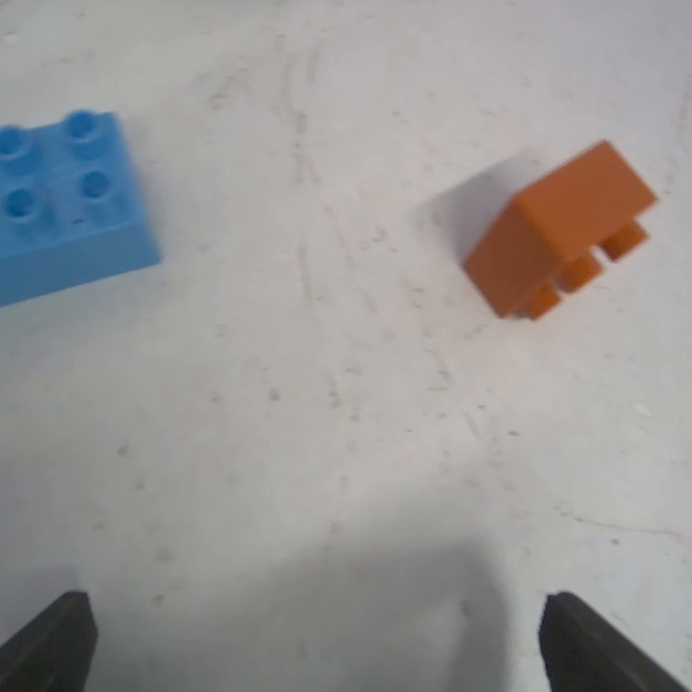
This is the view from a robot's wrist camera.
Gripper frame: the long light-blue studded plastic brick at (30, 221)'s up/down offset from the tool axis?
Up by 6.9 cm.
Gripper frame: the orange-brown brick at (575, 212)'s up/down offset from the tool axis?
Up by 6.9 cm.
Along the approach vector, what's the offset from the TCP to the orange-brown brick at (575, 212)?
Approximately 4.5 cm.
Depth estimate for the long light-blue studded plastic brick at (30, 221), please.
Approximately 9.9 cm.
Does the end effector need a leftward or rightward shift to align with the orange-brown brick at (575, 212)?
Right.
Sideways, where's the long light-blue studded plastic brick at (30, 221) compared to the fingertips?
Left by 6.4 cm.
